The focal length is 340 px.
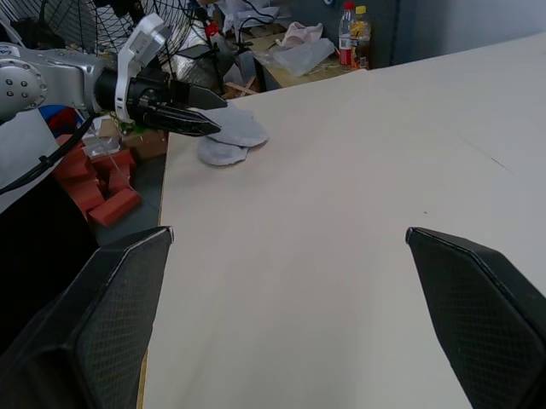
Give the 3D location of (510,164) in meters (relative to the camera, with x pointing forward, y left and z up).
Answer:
(0.361, -0.259, 0.042)

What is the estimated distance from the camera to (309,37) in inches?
45.35

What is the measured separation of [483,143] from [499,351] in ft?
1.345

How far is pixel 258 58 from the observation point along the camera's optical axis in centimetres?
117.4

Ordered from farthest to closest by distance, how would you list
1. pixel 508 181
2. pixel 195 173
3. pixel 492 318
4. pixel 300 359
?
1. pixel 195 173
2. pixel 508 181
3. pixel 300 359
4. pixel 492 318

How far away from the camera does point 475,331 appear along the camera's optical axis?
0.070m

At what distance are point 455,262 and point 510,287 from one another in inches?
0.59

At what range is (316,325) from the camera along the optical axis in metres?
0.244

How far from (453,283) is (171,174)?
0.444 metres

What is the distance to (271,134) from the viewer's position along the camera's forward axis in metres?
0.514

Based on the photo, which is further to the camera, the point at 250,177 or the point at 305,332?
the point at 250,177

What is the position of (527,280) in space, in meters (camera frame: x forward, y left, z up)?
(0.066, -0.051, -0.016)

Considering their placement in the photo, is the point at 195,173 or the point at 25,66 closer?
the point at 25,66

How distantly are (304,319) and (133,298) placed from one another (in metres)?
0.198

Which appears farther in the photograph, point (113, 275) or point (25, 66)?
point (25, 66)

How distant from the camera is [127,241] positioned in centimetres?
8.2

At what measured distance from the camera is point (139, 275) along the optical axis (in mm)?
77

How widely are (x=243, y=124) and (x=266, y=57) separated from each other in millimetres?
793

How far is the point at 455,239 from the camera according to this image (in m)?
0.086

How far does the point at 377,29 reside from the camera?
3.064ft

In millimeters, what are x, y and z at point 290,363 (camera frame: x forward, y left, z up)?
(225, -12, -109)

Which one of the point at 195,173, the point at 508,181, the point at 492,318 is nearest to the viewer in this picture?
the point at 492,318

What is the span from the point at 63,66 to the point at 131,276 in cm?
34.8
